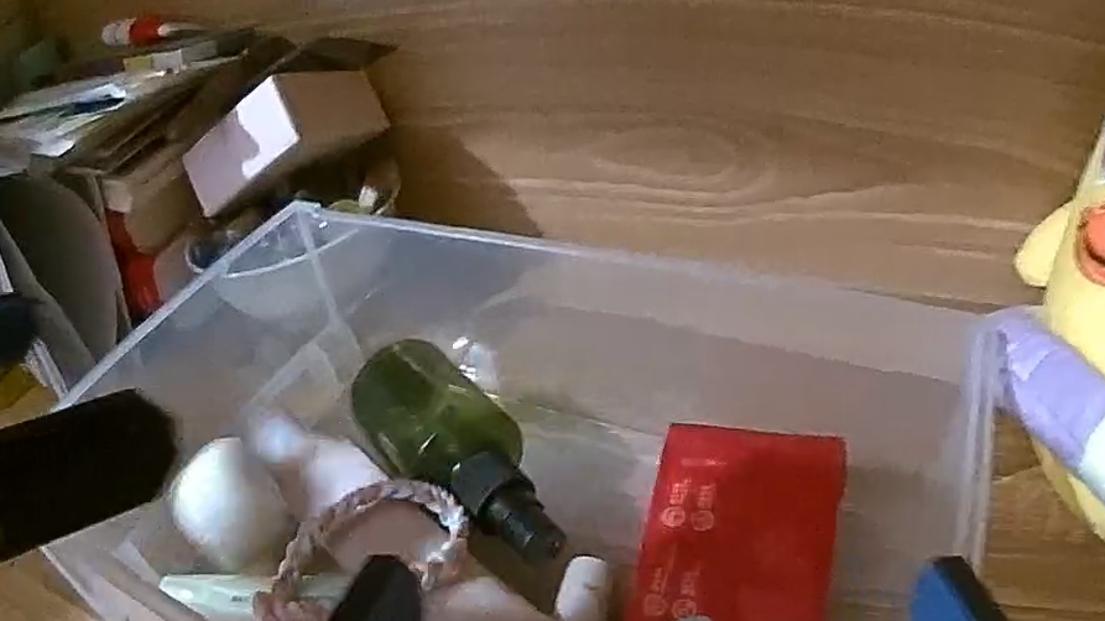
### In the picture, if the dark green bottle at pixel (431, 426) slid a little to the left, would the sideways gap between the dark green bottle at pixel (431, 426) and the red packet at pixel (740, 510) widen?
Yes

### To move the view from the dark green bottle at pixel (431, 426) over to the red packet at pixel (740, 510), should the camera pan left or right?
Right

